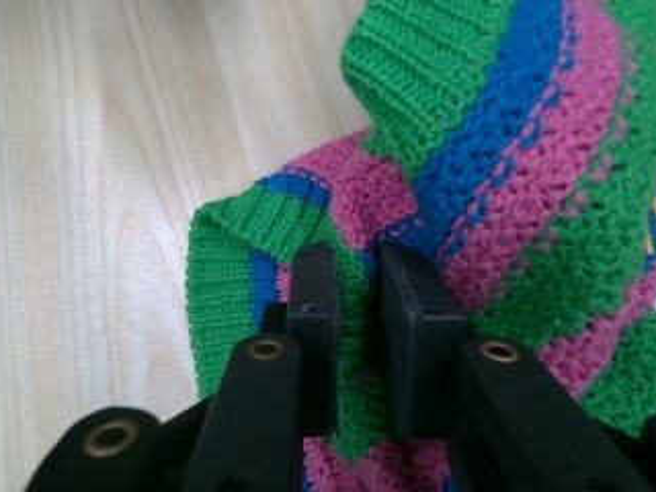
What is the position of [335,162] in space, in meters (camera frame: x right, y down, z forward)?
(0.002, -0.019, 0.103)

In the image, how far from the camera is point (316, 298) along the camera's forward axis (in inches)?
2.97

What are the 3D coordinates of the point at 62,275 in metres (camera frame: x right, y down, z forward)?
(-0.077, 0.009, 0.126)

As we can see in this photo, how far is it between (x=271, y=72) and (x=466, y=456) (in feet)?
0.40

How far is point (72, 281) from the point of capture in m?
0.12

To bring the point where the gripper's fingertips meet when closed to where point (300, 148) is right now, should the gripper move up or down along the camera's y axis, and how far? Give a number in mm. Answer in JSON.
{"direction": "up", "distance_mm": 36}

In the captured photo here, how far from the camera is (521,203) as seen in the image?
72mm

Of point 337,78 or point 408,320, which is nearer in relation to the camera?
point 408,320

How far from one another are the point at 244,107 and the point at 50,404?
0.333 feet

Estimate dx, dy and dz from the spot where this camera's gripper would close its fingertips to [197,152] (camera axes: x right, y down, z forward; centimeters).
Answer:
(-4.4, -3.5, 2.3)

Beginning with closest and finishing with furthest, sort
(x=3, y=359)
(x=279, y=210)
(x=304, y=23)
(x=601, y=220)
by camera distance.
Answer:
(x=601, y=220)
(x=279, y=210)
(x=3, y=359)
(x=304, y=23)

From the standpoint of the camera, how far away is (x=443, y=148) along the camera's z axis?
0.08 m

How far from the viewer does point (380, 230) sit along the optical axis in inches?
3.56

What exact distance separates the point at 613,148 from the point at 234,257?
0.243 ft

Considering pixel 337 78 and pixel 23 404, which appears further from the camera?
pixel 337 78

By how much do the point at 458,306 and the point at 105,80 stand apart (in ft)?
0.45

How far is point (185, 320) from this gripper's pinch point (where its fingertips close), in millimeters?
47

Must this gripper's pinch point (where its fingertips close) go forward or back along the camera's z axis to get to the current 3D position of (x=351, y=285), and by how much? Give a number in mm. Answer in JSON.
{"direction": "back", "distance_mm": 23}

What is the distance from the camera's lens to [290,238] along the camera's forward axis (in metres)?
0.10

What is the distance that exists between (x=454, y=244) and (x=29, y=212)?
12.5 cm

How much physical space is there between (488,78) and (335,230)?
4.0cm

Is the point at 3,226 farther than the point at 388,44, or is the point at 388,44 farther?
the point at 3,226

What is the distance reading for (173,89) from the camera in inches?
5.60

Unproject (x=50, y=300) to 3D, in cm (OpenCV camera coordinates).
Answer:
(-8.0, 1.6, 12.4)

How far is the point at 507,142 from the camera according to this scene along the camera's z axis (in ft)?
0.24

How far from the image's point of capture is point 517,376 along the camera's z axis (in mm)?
61

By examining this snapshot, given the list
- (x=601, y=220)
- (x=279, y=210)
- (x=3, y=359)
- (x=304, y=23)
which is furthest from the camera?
(x=304, y=23)
